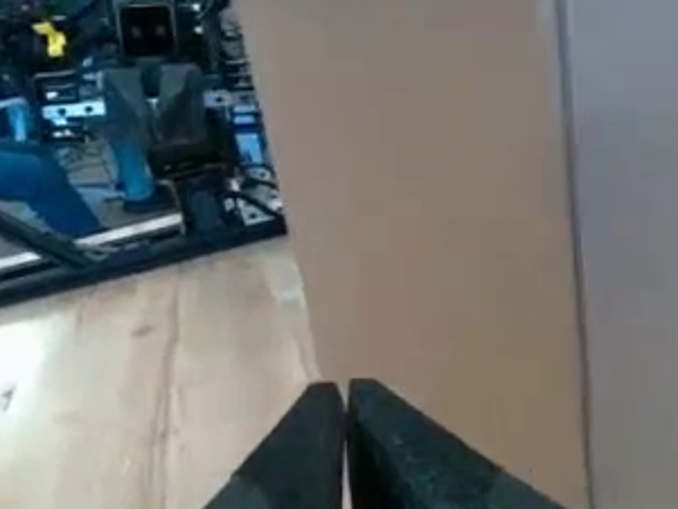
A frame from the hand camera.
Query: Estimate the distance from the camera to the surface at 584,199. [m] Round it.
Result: Its depth is about 0.15 m.
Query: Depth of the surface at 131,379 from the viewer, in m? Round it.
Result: 0.53 m, roughly.
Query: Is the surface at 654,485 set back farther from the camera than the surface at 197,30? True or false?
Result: false
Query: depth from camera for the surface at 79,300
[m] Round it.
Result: Its depth is about 0.71 m.
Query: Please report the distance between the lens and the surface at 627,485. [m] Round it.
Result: It's 0.18 m away.
